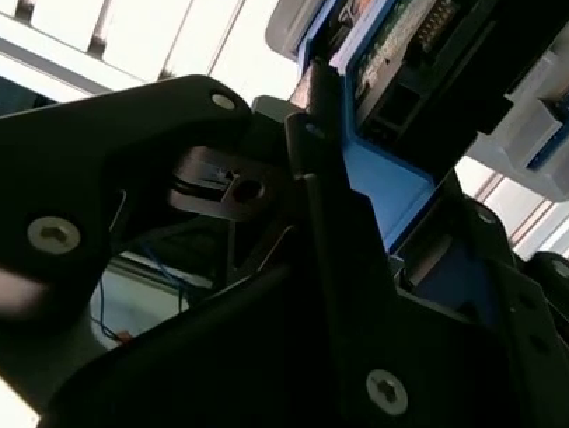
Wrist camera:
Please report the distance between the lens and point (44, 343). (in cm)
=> 7 cm
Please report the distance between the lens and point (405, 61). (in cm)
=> 11 cm
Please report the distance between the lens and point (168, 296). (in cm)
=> 136 cm
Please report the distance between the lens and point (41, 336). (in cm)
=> 7 cm
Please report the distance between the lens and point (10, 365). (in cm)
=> 7 cm
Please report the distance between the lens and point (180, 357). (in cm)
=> 7 cm
